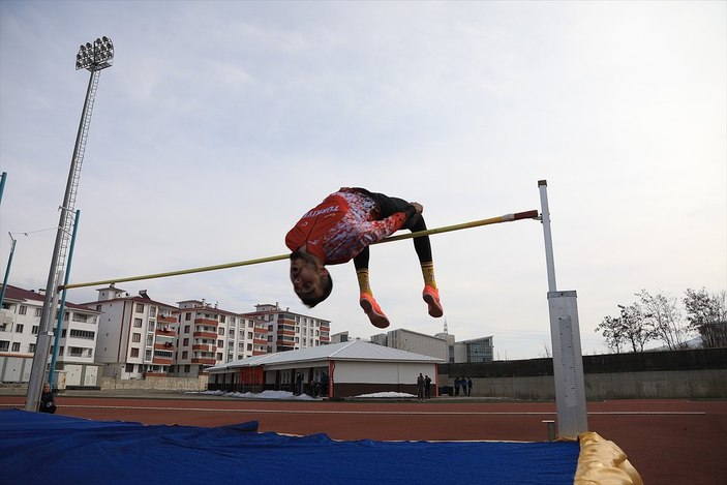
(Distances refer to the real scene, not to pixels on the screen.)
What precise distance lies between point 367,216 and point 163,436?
2.06 metres

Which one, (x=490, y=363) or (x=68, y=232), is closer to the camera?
(x=68, y=232)

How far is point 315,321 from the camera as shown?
229ft

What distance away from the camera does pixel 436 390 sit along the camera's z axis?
22.2 m

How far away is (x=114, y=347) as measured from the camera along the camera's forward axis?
42781 millimetres

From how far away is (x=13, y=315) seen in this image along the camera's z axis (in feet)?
118

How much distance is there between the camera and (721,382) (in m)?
16.0

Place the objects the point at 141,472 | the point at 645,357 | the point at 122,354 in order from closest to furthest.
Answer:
the point at 141,472 < the point at 645,357 < the point at 122,354

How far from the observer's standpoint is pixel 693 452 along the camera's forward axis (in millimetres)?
5305

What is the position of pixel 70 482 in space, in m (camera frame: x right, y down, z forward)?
(-1.25, 1.02, 2.10)

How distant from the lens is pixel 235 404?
1656 centimetres

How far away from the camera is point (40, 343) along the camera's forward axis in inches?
251

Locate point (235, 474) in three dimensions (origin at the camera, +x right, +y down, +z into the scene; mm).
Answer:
(-561, 1014, 2152)

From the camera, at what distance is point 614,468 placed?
2174 millimetres

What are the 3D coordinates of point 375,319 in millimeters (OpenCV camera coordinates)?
(89, 547, 3514)

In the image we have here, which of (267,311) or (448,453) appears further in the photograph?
(267,311)

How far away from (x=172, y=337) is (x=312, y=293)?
158 feet

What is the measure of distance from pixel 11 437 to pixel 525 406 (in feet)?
41.8

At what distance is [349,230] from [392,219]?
37cm

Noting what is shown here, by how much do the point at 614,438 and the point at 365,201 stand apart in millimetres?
5114

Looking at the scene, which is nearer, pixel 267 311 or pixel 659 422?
pixel 659 422

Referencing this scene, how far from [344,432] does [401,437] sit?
4.14 feet

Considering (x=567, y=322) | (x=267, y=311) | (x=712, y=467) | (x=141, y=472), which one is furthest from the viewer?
(x=267, y=311)
